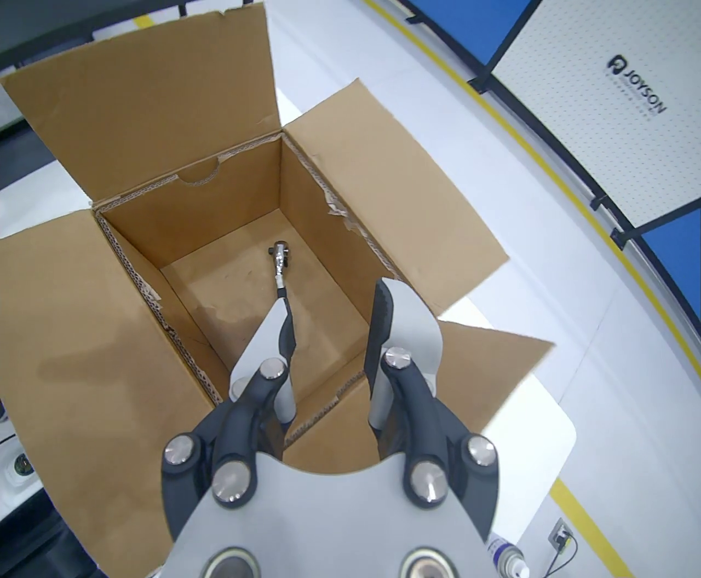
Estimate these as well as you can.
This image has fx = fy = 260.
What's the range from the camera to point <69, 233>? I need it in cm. Roughly 23.1 cm
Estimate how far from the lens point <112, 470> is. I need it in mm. Roughly 178 mm
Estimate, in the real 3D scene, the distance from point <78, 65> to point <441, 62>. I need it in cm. Roughly 249.9 cm
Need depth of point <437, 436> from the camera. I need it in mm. Roughly 69 mm
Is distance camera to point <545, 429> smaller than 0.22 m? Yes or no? No
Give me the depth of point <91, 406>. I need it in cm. Roughly 18.8 cm
